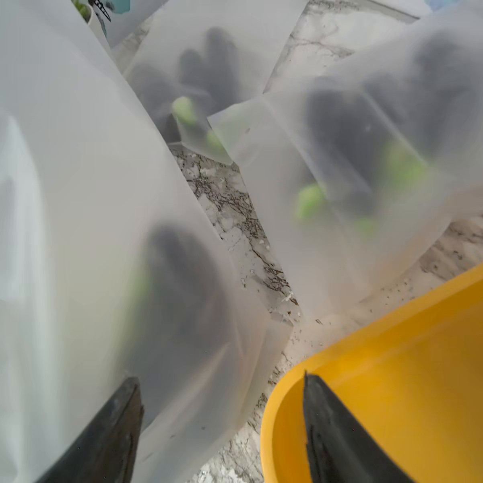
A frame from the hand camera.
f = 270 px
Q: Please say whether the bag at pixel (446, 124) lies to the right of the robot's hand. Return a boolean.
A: true
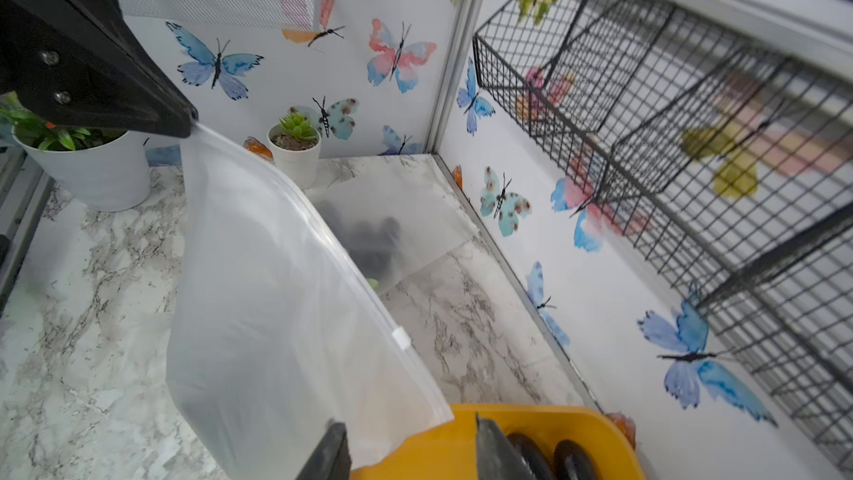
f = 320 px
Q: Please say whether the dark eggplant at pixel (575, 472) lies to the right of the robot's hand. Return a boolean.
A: true
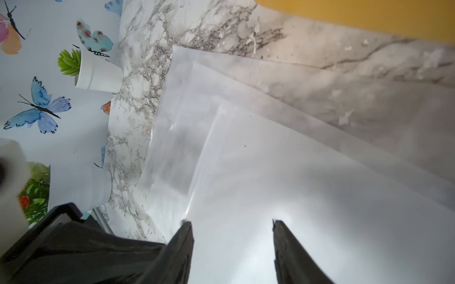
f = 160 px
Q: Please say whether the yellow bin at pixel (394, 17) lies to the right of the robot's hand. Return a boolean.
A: true
